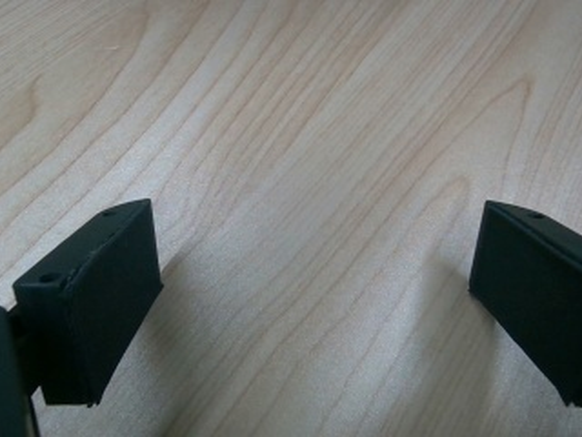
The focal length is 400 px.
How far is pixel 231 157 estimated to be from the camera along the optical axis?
0.389ft

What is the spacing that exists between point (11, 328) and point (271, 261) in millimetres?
59

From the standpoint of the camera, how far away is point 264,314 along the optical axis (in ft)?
0.323

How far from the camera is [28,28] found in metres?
0.141

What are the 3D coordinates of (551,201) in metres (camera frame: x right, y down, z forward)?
(0.075, -0.005, 0.114)

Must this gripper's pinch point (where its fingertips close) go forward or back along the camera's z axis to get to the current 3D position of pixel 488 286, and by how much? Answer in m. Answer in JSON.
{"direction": "back", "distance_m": 0.026}

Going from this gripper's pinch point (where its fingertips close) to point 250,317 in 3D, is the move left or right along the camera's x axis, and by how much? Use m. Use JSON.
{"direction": "left", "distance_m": 0.018}

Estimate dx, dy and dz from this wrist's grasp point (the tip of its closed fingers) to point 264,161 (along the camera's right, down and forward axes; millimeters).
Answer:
(-15, -25, 4)

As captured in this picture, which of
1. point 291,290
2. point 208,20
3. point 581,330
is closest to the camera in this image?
point 581,330

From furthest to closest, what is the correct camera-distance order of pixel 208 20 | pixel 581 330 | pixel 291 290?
pixel 208 20
pixel 291 290
pixel 581 330

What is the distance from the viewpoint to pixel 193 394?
0.090 m

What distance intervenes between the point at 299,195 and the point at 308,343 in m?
0.041

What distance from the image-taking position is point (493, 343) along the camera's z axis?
0.315ft

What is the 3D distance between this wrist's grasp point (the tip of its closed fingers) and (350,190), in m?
0.018

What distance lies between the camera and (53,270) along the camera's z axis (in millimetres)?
62

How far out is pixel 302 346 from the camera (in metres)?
0.095

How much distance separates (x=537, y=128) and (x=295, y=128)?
7.6 cm

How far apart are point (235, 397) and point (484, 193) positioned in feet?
0.286

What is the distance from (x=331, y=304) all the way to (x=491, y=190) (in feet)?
0.192

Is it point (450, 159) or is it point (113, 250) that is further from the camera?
point (450, 159)

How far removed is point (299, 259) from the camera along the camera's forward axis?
0.105 meters

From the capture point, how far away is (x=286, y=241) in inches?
4.21

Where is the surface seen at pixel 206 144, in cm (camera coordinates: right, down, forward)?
(-2.6, -2.3, 12.0)

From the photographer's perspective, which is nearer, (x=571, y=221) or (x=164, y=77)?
(x=571, y=221)

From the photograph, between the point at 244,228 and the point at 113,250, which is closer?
the point at 113,250

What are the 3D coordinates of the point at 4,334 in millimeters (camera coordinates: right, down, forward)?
(-42, 17, 56)

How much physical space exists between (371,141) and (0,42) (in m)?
0.135
